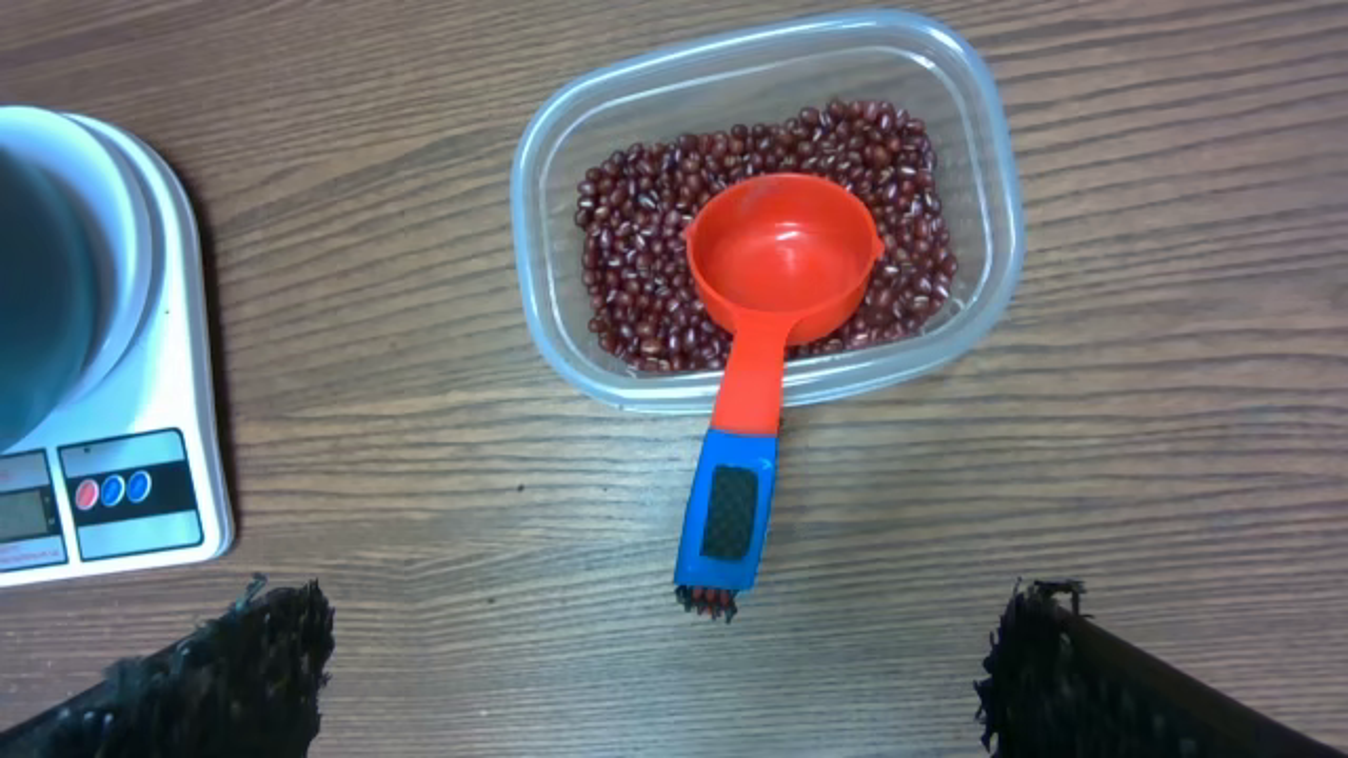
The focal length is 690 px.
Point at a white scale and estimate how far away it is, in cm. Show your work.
Pixel: (114, 497)
Opposite edges: (116, 129), (116, 571)
Size in the image = 571 − 129 = 442 px
Actual size ≈ 20.7 cm
Depth = focal length × actual size / size in the image = 690 × 20.7 / 442 = 32.3 cm
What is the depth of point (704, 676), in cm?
28.3
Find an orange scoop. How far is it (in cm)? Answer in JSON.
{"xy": [784, 241], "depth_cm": 25.8}
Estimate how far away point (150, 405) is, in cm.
30.9
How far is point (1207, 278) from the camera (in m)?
0.259
